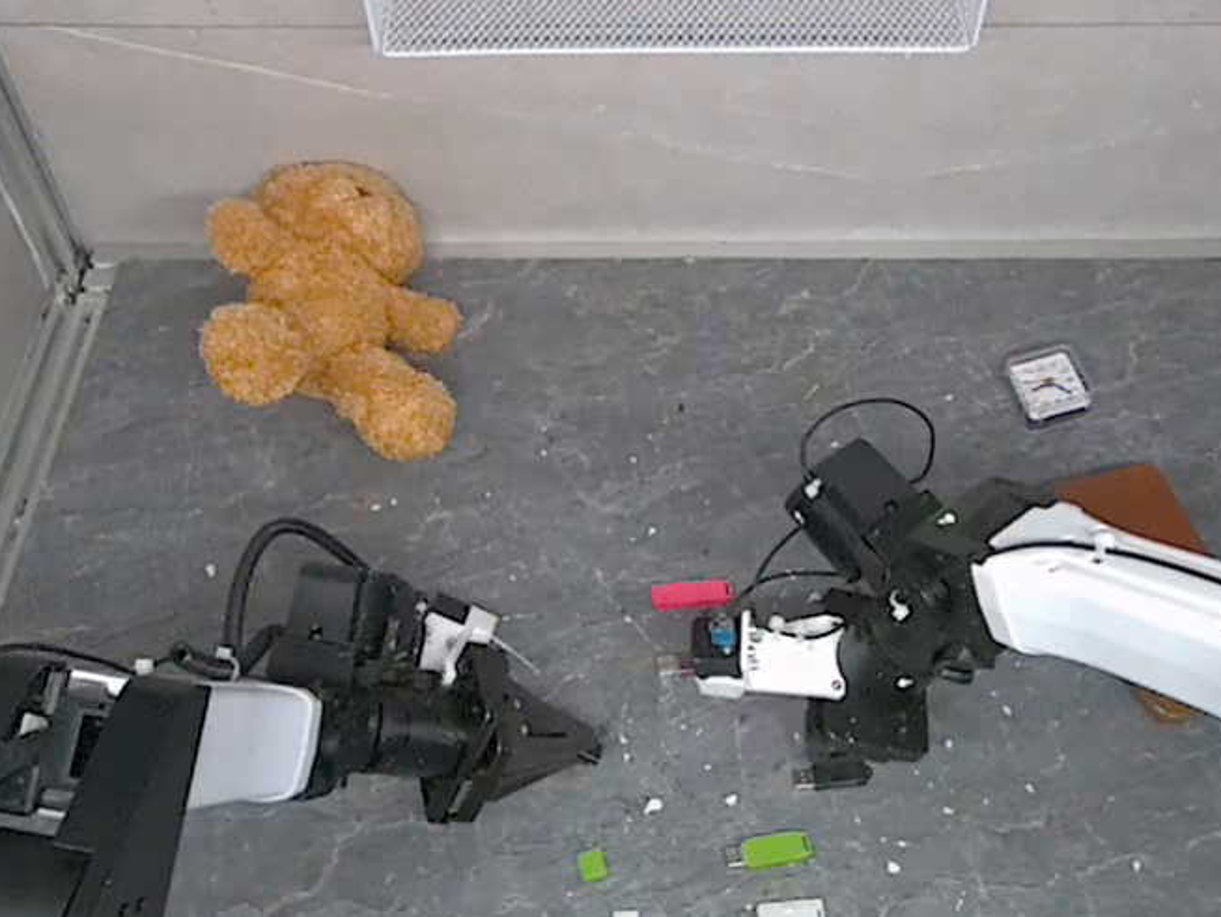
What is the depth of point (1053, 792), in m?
0.918
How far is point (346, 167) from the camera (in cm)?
116.8
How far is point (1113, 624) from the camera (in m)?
0.597
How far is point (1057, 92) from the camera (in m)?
1.138
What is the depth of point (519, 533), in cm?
104.7
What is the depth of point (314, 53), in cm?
109.8
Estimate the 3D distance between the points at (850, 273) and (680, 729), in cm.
46.3
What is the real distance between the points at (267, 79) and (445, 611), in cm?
48.4
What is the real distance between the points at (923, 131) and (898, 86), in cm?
5.6
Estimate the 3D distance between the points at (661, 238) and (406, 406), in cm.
34.1
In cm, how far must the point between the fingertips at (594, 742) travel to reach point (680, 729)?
7.1
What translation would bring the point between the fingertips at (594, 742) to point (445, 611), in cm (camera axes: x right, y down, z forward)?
-10.2, -8.2, 2.2
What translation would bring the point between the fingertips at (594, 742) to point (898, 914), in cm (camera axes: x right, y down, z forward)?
19.4, 10.0, -3.4
